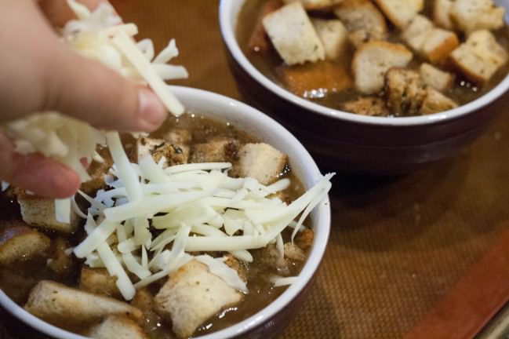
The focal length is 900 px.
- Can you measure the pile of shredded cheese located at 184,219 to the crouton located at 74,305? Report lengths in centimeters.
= 4
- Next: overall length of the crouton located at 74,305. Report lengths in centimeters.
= 3
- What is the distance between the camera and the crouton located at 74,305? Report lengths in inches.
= 11
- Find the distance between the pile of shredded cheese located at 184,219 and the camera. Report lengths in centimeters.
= 29
